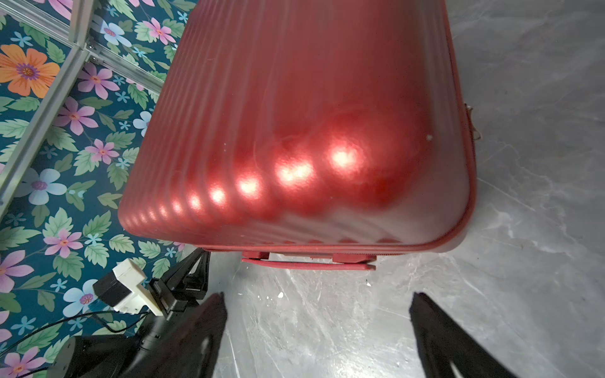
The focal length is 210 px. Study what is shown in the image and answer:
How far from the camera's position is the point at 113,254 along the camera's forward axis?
2.100 ft

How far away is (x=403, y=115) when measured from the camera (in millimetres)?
77

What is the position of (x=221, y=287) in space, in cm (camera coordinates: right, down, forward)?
(-23.0, 24.0, 51.4)

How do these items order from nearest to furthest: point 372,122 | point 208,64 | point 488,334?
point 372,122
point 208,64
point 488,334

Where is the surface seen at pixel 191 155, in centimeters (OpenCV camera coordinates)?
(-8.7, -1.8, 14.9)

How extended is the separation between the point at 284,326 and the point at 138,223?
27.9 cm

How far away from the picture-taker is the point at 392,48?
0.271 ft

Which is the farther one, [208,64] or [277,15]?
[208,64]

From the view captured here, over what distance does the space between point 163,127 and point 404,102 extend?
25.4cm

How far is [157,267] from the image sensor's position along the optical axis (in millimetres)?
722

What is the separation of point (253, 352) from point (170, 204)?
36.9cm

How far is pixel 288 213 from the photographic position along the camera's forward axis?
108 millimetres

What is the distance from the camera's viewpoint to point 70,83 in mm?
582

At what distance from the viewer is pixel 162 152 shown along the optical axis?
0.20 metres

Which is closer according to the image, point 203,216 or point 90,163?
point 203,216

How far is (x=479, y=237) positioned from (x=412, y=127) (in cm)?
23.3

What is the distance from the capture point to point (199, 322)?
0.07 meters

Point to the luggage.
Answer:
(295, 114)
